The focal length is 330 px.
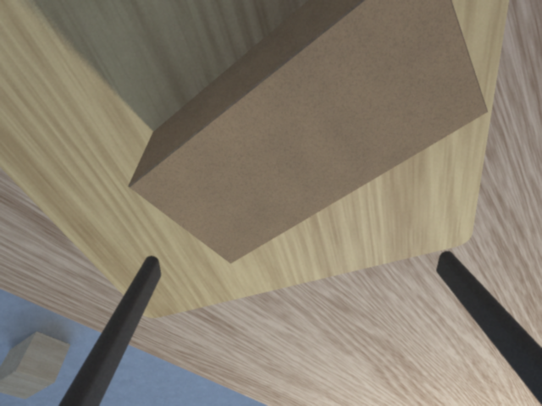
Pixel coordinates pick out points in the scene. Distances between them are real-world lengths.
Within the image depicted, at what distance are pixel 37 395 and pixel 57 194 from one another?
2.602 m

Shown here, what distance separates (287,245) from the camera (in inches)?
11.62

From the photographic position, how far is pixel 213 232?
0.192 meters

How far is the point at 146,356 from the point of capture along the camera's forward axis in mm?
1905

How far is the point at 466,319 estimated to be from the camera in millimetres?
401

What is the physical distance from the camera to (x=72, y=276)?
29.9 centimetres

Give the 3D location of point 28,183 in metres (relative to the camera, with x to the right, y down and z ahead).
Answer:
(-0.174, -0.014, 0.235)

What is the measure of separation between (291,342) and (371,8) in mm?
371

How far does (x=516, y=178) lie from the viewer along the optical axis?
0.268 metres

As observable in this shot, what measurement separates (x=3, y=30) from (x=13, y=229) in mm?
155

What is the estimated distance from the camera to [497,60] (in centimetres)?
20.6

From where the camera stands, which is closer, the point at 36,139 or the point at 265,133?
the point at 265,133

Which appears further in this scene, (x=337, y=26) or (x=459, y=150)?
(x=459, y=150)

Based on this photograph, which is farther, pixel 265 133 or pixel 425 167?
pixel 425 167

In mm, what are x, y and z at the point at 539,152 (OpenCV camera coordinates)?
(208, -39, 254)

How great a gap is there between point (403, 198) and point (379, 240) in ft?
0.162

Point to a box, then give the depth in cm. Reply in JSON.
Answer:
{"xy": [310, 118], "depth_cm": 15.2}

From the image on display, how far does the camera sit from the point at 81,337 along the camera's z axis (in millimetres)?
1731
